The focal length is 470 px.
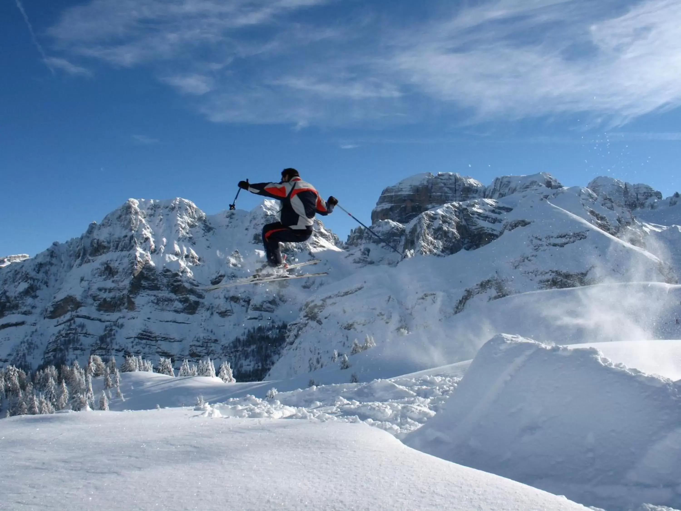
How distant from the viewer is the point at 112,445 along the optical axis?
7340 millimetres

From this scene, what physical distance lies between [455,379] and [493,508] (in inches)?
544

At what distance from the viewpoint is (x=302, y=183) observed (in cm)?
1139

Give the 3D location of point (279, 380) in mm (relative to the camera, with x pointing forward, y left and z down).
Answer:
(53750, 6971, 14187)

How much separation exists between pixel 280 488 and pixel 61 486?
7.90 ft

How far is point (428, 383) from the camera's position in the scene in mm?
18500

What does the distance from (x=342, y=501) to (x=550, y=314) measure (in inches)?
1893

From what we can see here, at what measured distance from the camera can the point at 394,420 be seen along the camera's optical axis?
11969 millimetres

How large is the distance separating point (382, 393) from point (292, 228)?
315 inches

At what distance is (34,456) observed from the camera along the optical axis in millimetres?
6707

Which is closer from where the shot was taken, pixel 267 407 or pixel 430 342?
pixel 267 407

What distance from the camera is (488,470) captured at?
8.32 meters

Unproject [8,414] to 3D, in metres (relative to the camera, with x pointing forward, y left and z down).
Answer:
(62.50, 43.77, 20.93)

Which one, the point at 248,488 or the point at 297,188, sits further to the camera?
the point at 297,188

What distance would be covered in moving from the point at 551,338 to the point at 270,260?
35.2 m

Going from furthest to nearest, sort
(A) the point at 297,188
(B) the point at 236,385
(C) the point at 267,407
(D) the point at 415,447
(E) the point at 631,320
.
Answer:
(B) the point at 236,385, (E) the point at 631,320, (C) the point at 267,407, (A) the point at 297,188, (D) the point at 415,447

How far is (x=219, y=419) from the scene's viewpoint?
1041cm

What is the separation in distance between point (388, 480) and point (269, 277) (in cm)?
1008

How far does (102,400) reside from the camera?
5356 centimetres

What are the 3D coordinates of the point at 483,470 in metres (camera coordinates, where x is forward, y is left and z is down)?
(8.38, -2.53, 3.80)

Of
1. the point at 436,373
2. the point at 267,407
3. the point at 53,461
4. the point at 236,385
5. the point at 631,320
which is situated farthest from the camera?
the point at 236,385

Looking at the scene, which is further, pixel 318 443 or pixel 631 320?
pixel 631 320

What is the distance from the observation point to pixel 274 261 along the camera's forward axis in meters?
13.6
